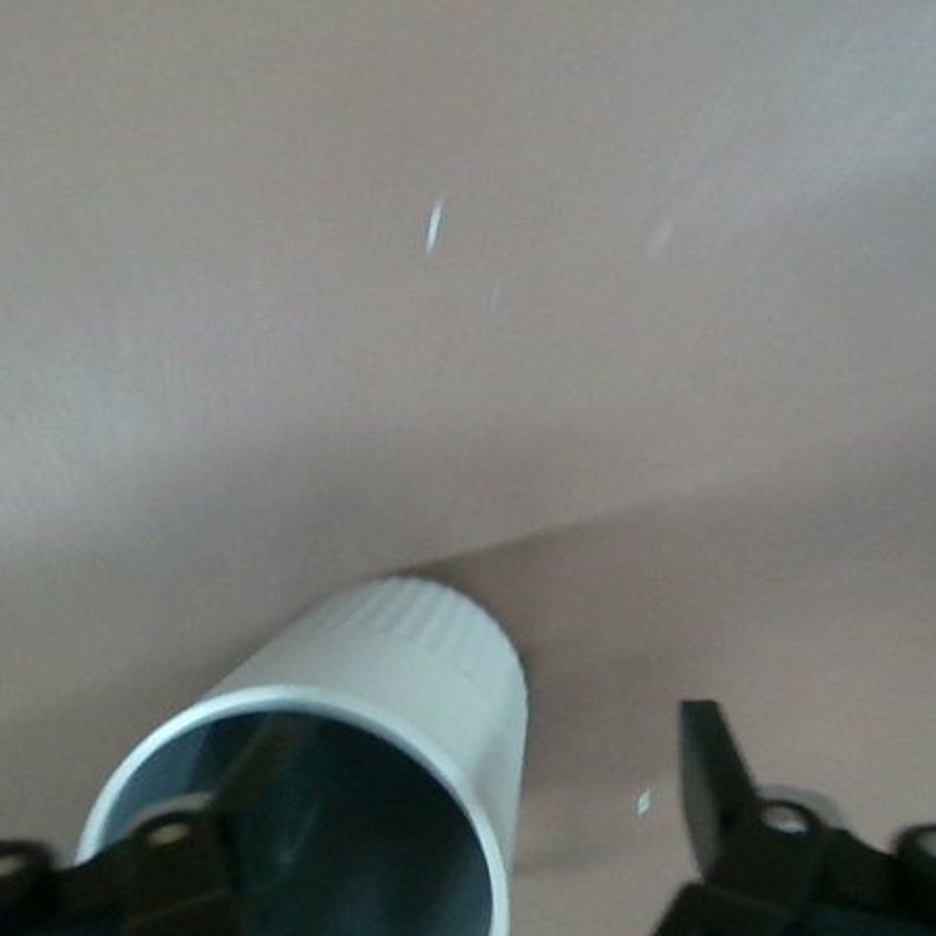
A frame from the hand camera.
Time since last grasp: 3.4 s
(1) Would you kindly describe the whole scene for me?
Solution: A white, hollow, cylindrical container with a ribbed far end sits on a plain, slightly shiny greyish-brown surface. Dark gripper fingers reach in from the bottom of the view, one of them overlapping the container's opening. A few small bright specks are visible on the otherwise bare surface.
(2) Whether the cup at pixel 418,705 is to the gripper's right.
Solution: No
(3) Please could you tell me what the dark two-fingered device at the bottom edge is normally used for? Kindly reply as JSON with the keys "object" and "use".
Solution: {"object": "gripper", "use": "grasping and holding objects"}
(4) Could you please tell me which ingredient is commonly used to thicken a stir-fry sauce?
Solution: Cornstarch mixed with water
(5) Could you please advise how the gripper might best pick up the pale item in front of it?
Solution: Place one finger inside the open end and one outside, then close gently on the wall so it isn't crushed or tipped.
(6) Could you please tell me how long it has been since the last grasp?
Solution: It has been 3.4 seconds since the last grasp.
